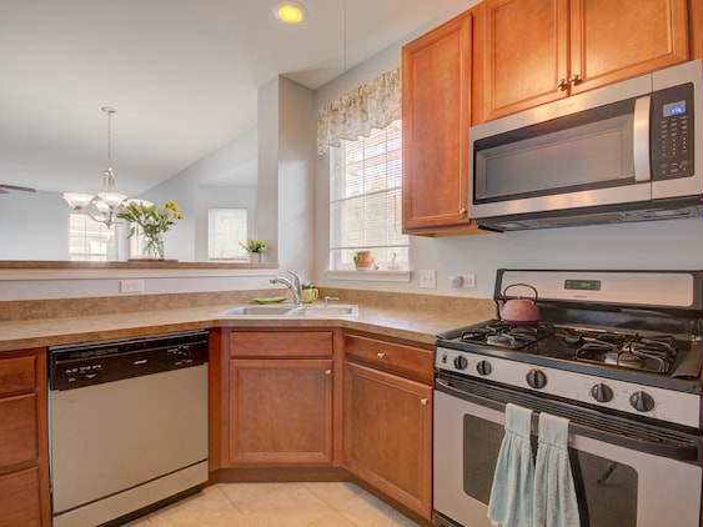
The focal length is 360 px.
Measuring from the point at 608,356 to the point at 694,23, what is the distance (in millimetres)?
1112

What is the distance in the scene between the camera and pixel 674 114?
3.64 feet

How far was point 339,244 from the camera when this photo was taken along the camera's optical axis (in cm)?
287

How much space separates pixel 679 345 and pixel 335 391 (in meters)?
1.44

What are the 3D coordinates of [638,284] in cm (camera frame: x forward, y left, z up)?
(141, -115, -8)

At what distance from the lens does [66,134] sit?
401 cm

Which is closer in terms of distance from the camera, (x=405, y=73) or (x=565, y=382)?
(x=565, y=382)

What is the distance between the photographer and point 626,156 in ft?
3.94

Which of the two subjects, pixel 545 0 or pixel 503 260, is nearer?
pixel 545 0

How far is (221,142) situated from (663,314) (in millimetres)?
4503

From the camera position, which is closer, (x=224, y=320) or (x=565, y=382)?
(x=565, y=382)

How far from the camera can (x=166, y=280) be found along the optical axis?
88.6 inches

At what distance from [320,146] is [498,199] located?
1734 millimetres

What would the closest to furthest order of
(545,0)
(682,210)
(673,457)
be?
(673,457) → (682,210) → (545,0)

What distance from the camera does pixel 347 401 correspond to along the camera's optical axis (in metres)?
1.85

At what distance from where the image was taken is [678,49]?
115 cm

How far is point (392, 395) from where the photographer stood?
5.34 feet

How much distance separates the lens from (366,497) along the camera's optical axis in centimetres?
182

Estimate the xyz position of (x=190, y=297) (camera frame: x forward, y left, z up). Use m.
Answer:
(2.35, 1.05, -0.22)

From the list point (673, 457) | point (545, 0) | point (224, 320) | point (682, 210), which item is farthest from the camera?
point (224, 320)

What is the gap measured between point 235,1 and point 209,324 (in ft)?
5.99

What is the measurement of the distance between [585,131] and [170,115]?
3.65m

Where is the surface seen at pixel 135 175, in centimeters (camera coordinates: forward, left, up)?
(574, 344, 140)
